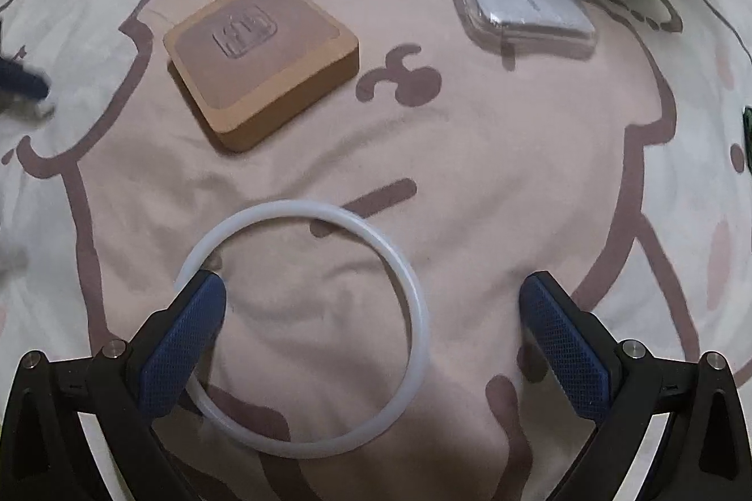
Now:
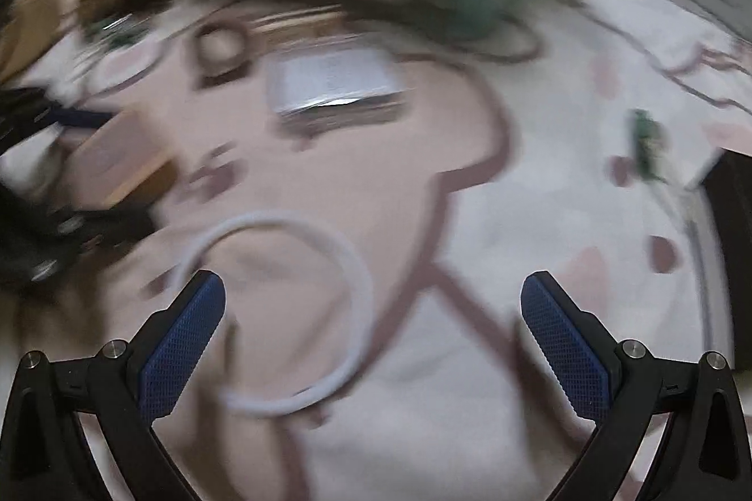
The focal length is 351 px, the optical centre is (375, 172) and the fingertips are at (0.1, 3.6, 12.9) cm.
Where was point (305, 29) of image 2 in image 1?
out of view
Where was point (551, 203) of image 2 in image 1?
[703, 174]
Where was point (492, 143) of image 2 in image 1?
[661, 105]
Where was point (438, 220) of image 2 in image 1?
[639, 171]
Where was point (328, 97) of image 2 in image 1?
[529, 17]
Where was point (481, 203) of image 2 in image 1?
[663, 162]
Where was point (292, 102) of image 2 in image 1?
[494, 12]
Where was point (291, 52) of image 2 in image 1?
out of view
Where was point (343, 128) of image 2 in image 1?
[540, 55]
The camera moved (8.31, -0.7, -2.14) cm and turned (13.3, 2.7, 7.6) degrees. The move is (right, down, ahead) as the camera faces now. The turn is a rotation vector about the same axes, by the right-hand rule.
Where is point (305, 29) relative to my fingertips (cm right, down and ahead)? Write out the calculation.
In image 1: out of view, so can't triangulate
Depth by eye ~ 21.7 cm
Right of the camera ~ -4.7 cm
Down from the camera ~ -9.6 cm
Offset = (right, down, depth) - fingertips = (-4.7, -9.6, 21.7) - (0.1, 3.6, 12.9) = (-4.8, -13.2, 8.8) cm
If I closed now, would that point be between the fingertips? no
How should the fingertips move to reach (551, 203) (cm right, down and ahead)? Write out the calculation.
In image 1: (703, 174)
Lens distortion: too large to triangulate
Depth by eye ~ 15.2 cm
Right of the camera ~ 8.4 cm
Down from the camera ~ 1.5 cm
Offset = (right, down, depth) - fingertips = (8.4, 1.5, 15.2) - (0.1, 3.6, 12.9) = (8.3, -2.1, 2.3) cm
If I closed now, would that point be between the fingertips? no
